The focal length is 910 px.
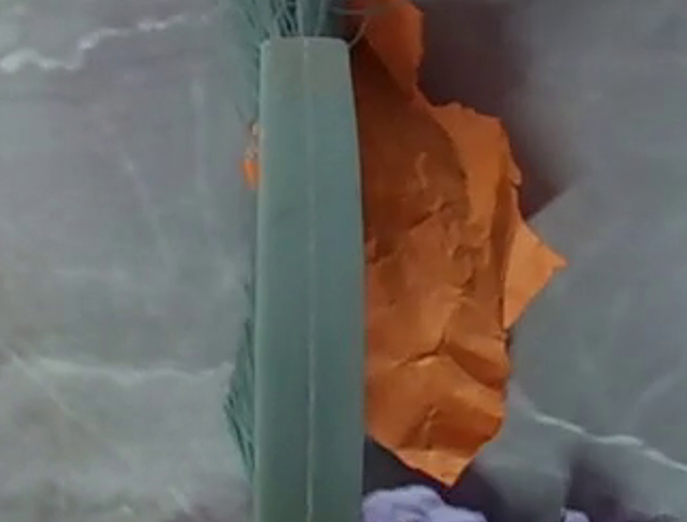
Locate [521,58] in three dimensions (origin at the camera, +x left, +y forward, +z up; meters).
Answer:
(-0.031, 0.154, 0.036)

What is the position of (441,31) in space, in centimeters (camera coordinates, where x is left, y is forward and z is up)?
(-1.8, 16.0, 4.2)

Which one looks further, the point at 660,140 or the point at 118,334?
the point at 118,334

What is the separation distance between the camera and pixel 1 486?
0.956ft

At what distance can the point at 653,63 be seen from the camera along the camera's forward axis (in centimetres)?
14.2

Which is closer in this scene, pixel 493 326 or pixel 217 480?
pixel 493 326

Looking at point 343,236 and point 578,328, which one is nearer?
point 343,236

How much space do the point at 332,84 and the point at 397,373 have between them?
71 mm

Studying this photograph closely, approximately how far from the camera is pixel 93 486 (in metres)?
0.261

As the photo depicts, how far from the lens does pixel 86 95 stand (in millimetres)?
212

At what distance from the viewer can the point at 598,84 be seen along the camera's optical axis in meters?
0.148

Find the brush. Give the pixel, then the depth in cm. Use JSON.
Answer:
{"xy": [307, 379], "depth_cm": 7.6}

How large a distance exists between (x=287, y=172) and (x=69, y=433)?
7.95 inches

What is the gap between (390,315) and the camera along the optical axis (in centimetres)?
14.6

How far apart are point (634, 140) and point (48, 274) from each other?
162mm

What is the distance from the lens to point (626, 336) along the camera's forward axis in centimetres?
15.9

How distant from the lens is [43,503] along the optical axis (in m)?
0.280

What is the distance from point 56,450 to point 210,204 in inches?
4.40
